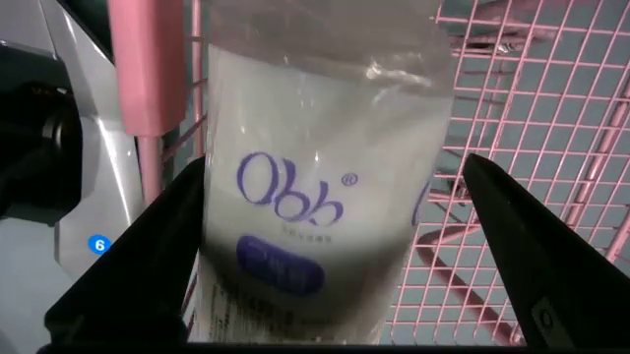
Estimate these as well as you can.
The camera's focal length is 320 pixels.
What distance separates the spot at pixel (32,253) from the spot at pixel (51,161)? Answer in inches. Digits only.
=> 17.2
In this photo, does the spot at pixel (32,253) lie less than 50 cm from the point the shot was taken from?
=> no
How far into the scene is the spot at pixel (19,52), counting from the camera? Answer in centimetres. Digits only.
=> 52.9
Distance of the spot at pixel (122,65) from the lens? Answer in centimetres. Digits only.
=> 9.4
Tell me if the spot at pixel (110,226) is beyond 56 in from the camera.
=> no
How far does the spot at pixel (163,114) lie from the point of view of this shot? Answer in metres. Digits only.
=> 0.103
